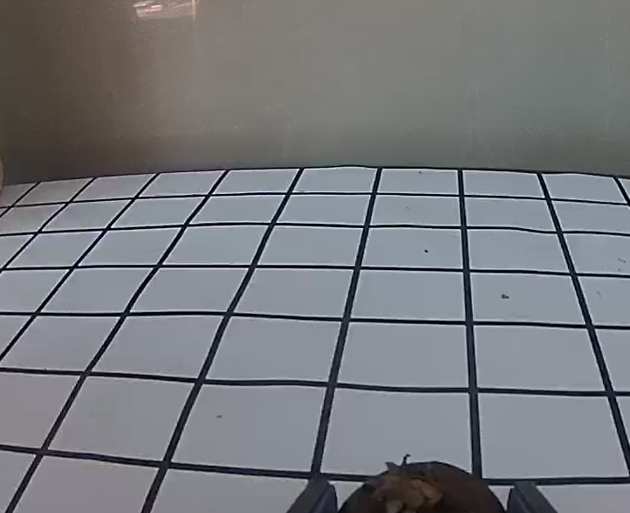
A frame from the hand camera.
(1) How far apart are the spot at column 178, row 256 and the spot at column 24, row 147 in real space, point to point? A rough figure will do.
Solution: Approximately 9 inches.
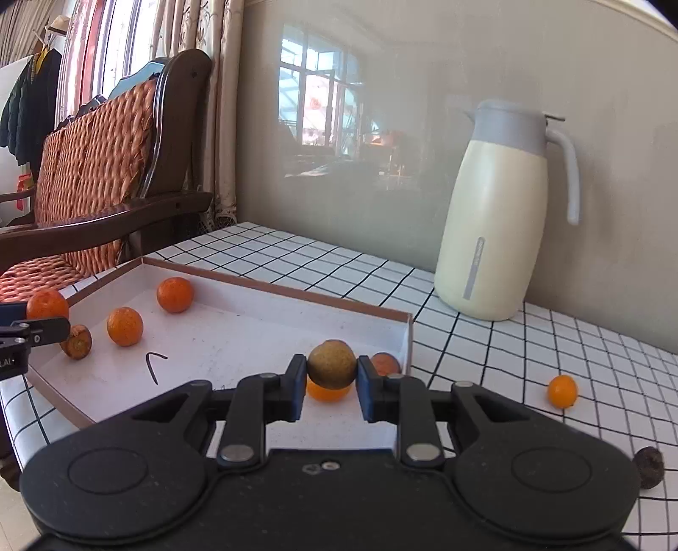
(2) How far apart are the spot at column 370, row 236 and the spot at column 317, row 227 in real space, point to point? A rough figure will do.
Solution: Approximately 5 inches.
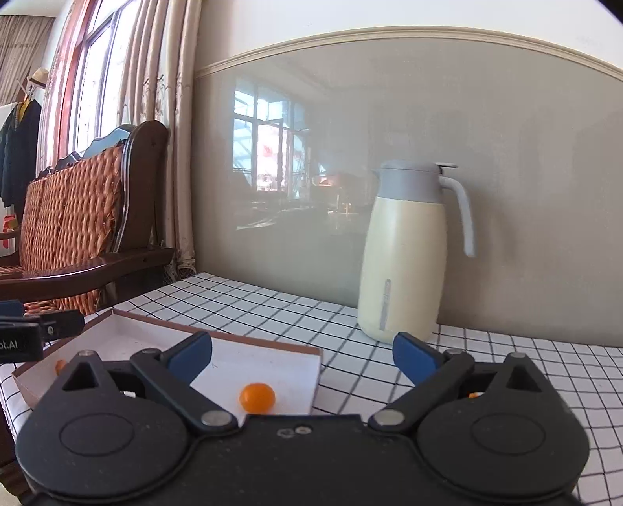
(3) How far apart are the spot at column 526, row 320 and the spot at column 434, row 256 in real space, point to point? A rough figure will do.
Solution: Approximately 11 inches.
